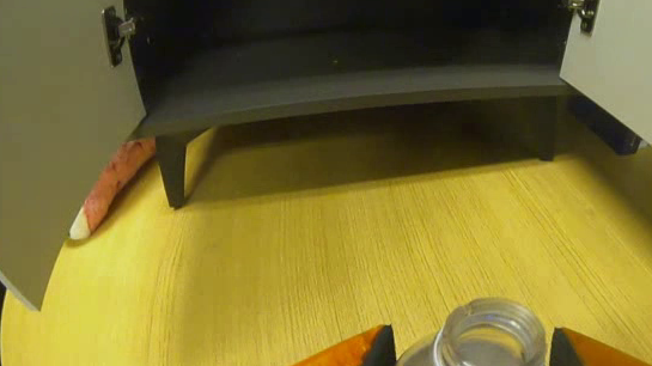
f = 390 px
(1) What's the range from the camera to pixel 358,18?
Solution: Approx. 20.9 inches.
(2) From the camera, how far is pixel 643,184?
Solution: Approx. 12.5 inches.
(3) Find the distance between the tabletop near 385,243 and the camera.
Solution: Approx. 12.9 inches.
(4) Please report the distance between the lens and the cabinet near 361,41.
Solution: Approx. 18.0 inches.
